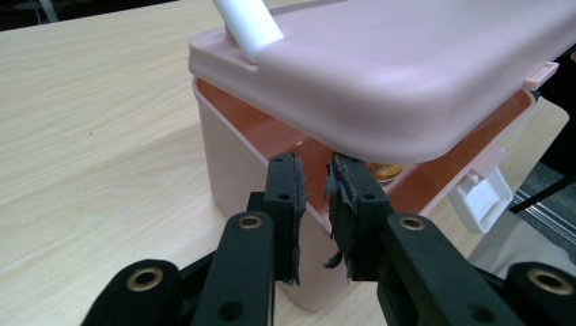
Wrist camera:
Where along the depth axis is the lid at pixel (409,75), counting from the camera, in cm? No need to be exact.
8 centimeters
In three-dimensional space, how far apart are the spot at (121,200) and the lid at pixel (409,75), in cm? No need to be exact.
27 centimeters
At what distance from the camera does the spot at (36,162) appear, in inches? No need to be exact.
11 inches
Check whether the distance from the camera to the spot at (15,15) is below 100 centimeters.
no
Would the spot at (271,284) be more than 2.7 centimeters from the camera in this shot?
yes
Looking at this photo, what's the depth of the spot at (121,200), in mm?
265 millimeters
